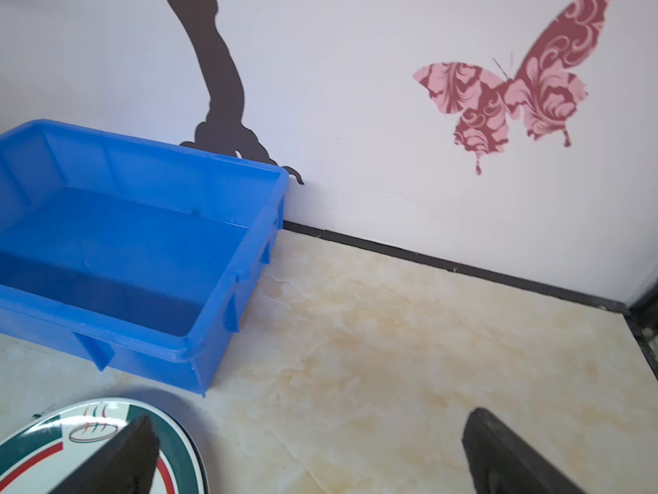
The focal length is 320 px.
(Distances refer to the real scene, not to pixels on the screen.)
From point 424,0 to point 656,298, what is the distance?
44.1 centimetres

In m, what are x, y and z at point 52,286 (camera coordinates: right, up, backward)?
(-0.313, -0.042, -0.342)

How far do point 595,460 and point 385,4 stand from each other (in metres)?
0.447

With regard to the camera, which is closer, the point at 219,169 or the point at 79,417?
the point at 79,417

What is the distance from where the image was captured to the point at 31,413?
0.257 m

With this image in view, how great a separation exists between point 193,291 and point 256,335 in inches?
3.66

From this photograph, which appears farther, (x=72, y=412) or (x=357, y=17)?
(x=357, y=17)

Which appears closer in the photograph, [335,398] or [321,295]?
[335,398]

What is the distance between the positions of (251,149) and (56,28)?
29.6 centimetres

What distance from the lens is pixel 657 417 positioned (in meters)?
0.326

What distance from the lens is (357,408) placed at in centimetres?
29.5

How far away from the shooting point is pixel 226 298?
25.1cm

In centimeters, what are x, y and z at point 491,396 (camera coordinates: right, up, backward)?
(15.7, -13.6, -32.0)

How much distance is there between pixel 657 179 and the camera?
1.240 feet

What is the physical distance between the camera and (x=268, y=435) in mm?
269

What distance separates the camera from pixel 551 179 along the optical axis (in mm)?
400

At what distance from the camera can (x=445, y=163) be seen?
414 millimetres
